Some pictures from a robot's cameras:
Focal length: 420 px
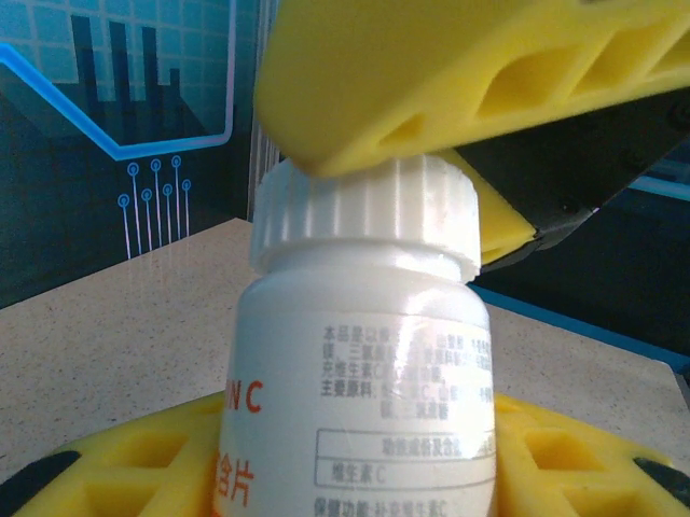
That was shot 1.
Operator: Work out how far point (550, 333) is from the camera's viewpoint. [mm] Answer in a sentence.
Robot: The distance from the camera to point (550, 333) comes out to 569 millimetres.
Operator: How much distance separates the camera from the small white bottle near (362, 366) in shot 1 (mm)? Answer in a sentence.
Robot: The small white bottle near (362, 366) in shot 1 lies at roughly 53 millimetres from the camera.
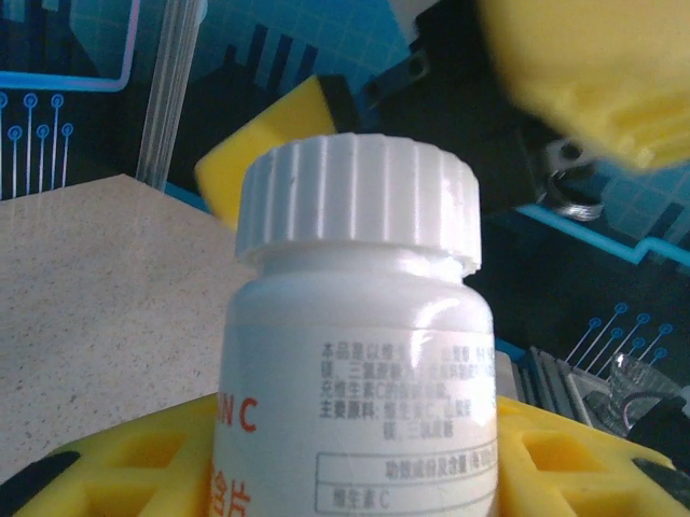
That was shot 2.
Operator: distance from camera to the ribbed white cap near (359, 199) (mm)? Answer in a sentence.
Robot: The depth of the ribbed white cap near (359, 199) is 54 millimetres.
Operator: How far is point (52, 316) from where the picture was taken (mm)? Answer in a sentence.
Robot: The distance from the camera to point (52, 316) comes out to 392 millimetres.
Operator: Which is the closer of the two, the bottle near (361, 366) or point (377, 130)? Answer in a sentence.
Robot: Weighing the bottle near (361, 366) against point (377, 130) for camera distance, the nearer is the bottle near (361, 366).
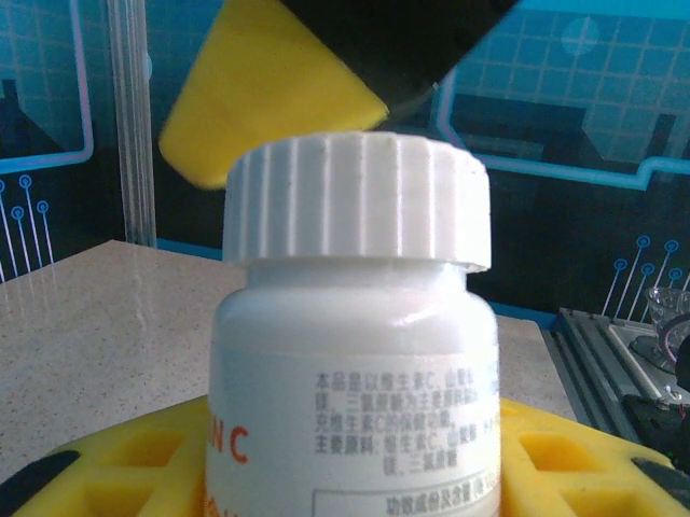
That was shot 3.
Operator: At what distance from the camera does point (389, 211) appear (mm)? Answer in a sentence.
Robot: The z-distance from the camera to point (389, 211) is 48 millimetres.
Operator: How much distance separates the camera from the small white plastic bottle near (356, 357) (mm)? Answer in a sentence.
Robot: The small white plastic bottle near (356, 357) sits 44 millimetres from the camera.
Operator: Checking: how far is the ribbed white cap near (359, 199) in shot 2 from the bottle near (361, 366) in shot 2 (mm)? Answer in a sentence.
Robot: A straight line from the ribbed white cap near (359, 199) in shot 2 to the bottle near (361, 366) in shot 2 would be 21 millimetres long.
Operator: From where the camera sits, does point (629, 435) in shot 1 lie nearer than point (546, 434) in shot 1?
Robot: Nope.
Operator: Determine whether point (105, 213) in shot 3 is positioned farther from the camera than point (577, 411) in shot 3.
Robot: Yep.
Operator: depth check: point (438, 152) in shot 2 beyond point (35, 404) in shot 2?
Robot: Nope.
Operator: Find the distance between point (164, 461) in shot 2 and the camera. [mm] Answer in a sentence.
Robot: The estimated depth of point (164, 461) in shot 2 from the camera is 68 millimetres.
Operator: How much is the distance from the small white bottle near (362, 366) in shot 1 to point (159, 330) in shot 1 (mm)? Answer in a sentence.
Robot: Measured in 3D, the distance from the small white bottle near (362, 366) in shot 1 to point (159, 330) in shot 1 is 456 millimetres.
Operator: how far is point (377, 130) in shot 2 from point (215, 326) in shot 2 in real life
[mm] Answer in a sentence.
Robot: The distance from point (215, 326) in shot 2 to point (377, 130) in shot 2 is 364 millimetres.
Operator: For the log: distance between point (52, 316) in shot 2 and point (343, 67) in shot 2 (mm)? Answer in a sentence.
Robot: distance from point (52, 316) in shot 2 to point (343, 67) in shot 2 is roughly 499 millimetres
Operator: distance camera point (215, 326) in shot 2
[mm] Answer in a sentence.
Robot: Along the camera's viewing axis, point (215, 326) in shot 2 is 463 millimetres out.
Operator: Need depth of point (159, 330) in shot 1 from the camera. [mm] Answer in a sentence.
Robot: The depth of point (159, 330) in shot 1 is 456 millimetres.
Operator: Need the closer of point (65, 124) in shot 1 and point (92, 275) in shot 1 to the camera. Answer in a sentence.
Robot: Between point (65, 124) in shot 1 and point (92, 275) in shot 1, the lens is nearest to point (65, 124) in shot 1.
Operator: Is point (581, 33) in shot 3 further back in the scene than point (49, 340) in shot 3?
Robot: Yep.
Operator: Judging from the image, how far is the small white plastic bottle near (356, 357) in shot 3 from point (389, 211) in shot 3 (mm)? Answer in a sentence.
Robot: distance from the small white plastic bottle near (356, 357) in shot 3 to point (389, 211) in shot 3 is roughly 17 millimetres
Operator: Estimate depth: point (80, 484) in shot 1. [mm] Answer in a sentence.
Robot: The image puts point (80, 484) in shot 1 at a depth of 58 millimetres.
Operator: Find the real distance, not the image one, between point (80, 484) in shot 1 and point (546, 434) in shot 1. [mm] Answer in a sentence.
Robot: The distance separating point (80, 484) in shot 1 and point (546, 434) in shot 1 is roughly 72 millimetres.
